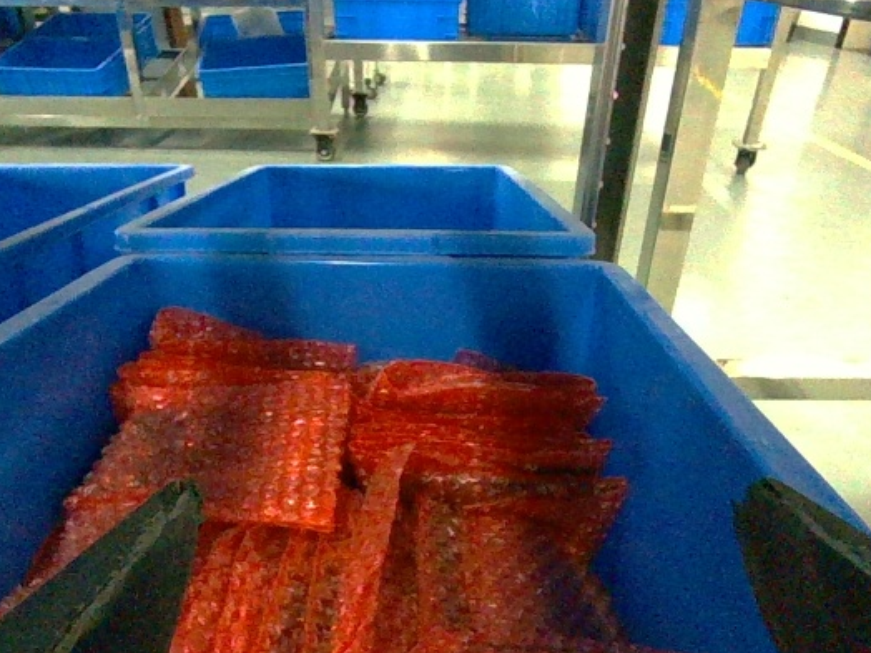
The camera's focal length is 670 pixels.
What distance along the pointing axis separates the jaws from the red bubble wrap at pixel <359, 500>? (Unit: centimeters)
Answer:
17.9cm
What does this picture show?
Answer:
A gripper's two dark fingers reach over a blue plastic bin of red bubble wrap pieces, with more blue bins and metal racks on a pale floor behind.
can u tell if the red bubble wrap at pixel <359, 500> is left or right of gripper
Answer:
left
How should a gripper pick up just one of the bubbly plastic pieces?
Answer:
Pinch a loose edge of the top piece gently and lift slowly so the ones beneath stay behind.
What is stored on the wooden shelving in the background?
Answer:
The shelving is metal; it holds plastic bins.
